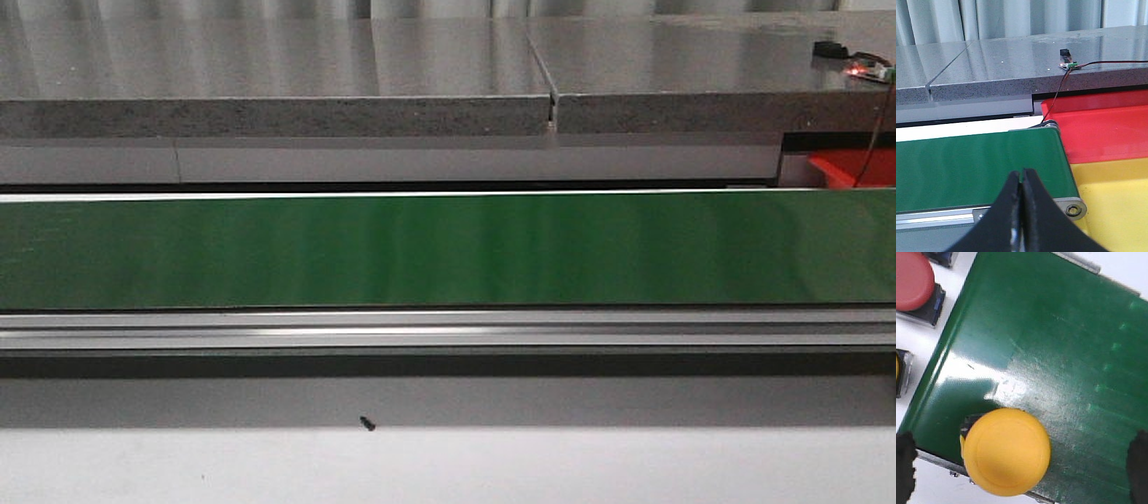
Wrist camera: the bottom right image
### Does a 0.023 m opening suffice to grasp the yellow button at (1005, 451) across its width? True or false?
False.

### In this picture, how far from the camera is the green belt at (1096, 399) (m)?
~0.239 m.

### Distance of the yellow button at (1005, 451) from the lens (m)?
~0.172 m.

